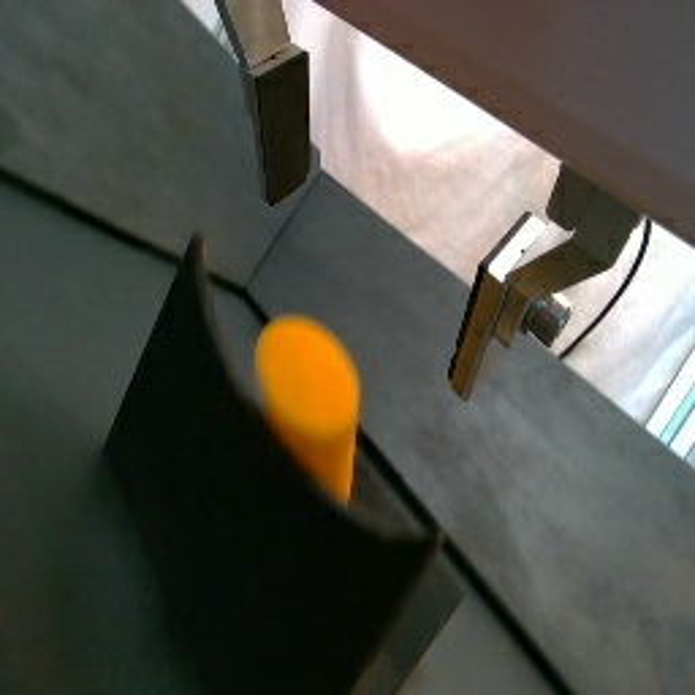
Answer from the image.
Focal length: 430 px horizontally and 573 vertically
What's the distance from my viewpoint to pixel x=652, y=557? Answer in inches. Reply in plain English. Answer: The depth of pixel x=652, y=557 is 12.1 in.
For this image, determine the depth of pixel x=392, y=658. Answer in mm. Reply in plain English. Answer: Pixel x=392, y=658 is at a depth of 176 mm.
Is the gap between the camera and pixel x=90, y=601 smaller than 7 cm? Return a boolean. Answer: false
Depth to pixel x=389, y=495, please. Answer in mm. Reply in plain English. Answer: Measured from the camera, pixel x=389, y=495 is 335 mm away.
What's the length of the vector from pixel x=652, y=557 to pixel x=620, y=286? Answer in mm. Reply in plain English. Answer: Pixel x=620, y=286 lies at a distance from pixel x=652, y=557 of about 239 mm.
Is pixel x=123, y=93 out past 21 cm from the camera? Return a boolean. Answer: true
